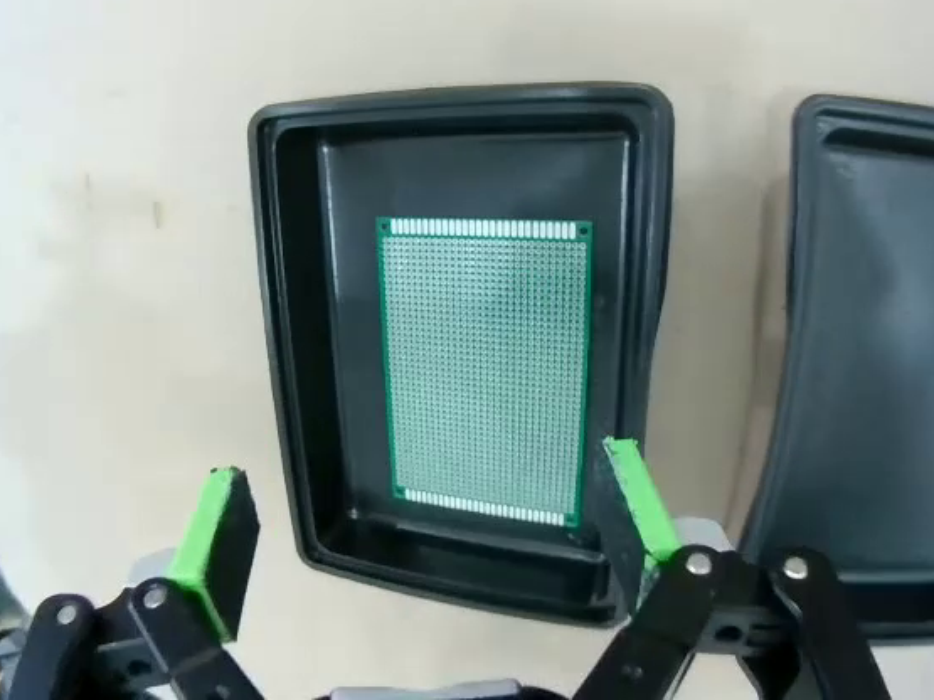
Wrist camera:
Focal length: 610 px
**Question:** I'm wondering whether the green board at (483, 296) is less wide than 1.3 inches.
**Answer:** no

**Question:** What is the depth value of the black tray at (504, 152) (inches)?
**Answer:** 7.8 inches

